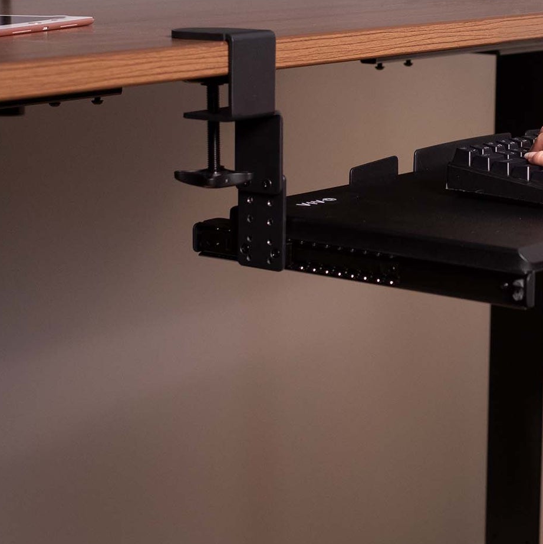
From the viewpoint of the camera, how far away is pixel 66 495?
82.3 inches

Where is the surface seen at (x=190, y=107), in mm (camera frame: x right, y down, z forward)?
(-127, -257, 2143)

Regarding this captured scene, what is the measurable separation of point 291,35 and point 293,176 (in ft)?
4.39

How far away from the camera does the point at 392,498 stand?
8.91ft

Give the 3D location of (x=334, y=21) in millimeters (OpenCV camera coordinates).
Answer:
(51, -204, 1108)

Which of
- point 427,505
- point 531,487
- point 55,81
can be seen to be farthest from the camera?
point 427,505

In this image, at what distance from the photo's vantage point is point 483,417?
9.67 ft

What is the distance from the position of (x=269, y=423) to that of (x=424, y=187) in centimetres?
122

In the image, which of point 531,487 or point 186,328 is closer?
point 531,487

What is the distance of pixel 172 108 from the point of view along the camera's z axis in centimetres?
213

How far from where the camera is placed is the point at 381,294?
8.52ft

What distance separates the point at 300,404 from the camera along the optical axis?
2.47 metres

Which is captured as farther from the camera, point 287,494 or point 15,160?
point 287,494

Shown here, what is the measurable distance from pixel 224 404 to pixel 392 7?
1.18m

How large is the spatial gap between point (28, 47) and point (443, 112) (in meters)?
1.82

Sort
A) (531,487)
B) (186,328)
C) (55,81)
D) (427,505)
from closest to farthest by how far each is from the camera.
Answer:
(55,81)
(531,487)
(186,328)
(427,505)

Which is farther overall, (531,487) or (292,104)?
(292,104)

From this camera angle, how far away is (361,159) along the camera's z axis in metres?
2.50

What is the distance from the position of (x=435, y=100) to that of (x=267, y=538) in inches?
34.6

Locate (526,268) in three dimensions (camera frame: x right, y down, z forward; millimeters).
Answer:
(186, -2, 994)

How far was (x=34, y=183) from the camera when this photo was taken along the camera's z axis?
1948 millimetres

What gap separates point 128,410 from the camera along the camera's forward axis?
2155mm

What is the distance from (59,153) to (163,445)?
0.52 m
